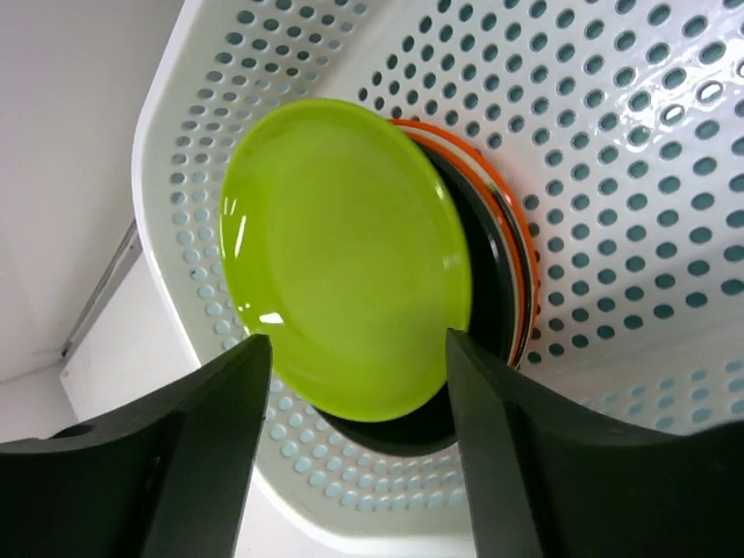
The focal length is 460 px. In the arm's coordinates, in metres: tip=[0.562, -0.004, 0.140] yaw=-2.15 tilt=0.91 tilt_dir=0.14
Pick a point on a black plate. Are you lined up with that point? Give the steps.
Black plate: pixel (494, 302)
Spot straight below the gripper: (432, 310)
Error right in the picture ≈ 0.020 m
Error up in the picture ≈ 0.004 m
Picture right, in the arm's axes = (cos(yaw), sin(yaw)) = (cos(-2.15), sin(-2.15)) = (-0.547, -0.837)
Picture up, in the arm's axes = (-sin(yaw), cos(yaw)) = (0.837, -0.547)
Move = error right × picture right + error up × picture up = 0.020 × (-0.547, -0.837) + 0.004 × (0.837, -0.547) = (-0.008, -0.019) m
Target = tip + move = (0.562, -0.004) + (-0.008, -0.019) = (0.554, -0.023) m
Length of the move = √((-0.008)² + (-0.019)²) = 0.021 m
Lined up (within 0.02 m)? 0.021 ≥ 0.02, so no
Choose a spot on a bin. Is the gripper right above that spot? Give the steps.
Bin: pixel (605, 105)
Spot straight below the gripper: (432, 310)
Error right in the picture ≈ 0.043 m
Error up in the picture ≈ 0.077 m
Picture right, in the arm's axes = (cos(yaw), sin(yaw)) = (cos(-2.15), sin(-2.15)) = (-0.547, -0.837)
Picture up, in the arm's axes = (-sin(yaw), cos(yaw)) = (0.837, -0.547)
Move = error right × picture right + error up × picture up = 0.043 × (-0.547, -0.837) + 0.077 × (0.837, -0.547) = (0.041, -0.078) m
Target = tip + move = (0.562, -0.004) + (0.041, -0.078) = (0.603, -0.082) m
Length of the move = √(0.041² + (-0.078)²) = 0.088 m
Lined up (within 0.02 m)? 0.088 ≥ 0.02, so no
